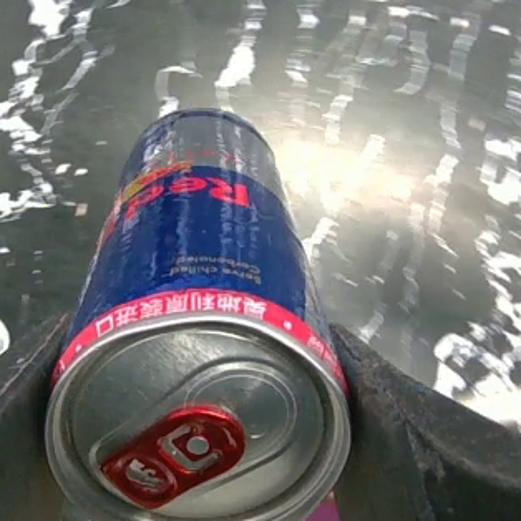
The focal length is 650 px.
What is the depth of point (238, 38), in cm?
40.8
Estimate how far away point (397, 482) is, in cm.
8.5
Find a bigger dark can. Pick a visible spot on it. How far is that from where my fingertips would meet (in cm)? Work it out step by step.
Where the fingertips would meet: pixel (201, 334), depth ≈ 14.9 cm
Bigger dark can: pixel (199, 413), depth ≈ 10.3 cm
Forward = object depth − fingertip depth = 10.3 − 14.9 = -4.6 cm
Right of the fingertips ≈ 0.0 cm
Down from the fingertips ≈ 0.7 cm
Distance = √(forward² + right² + down²) = √((-4.6)² + 0.0² + 0.7²) = 4.7 cm
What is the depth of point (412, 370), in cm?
43.1
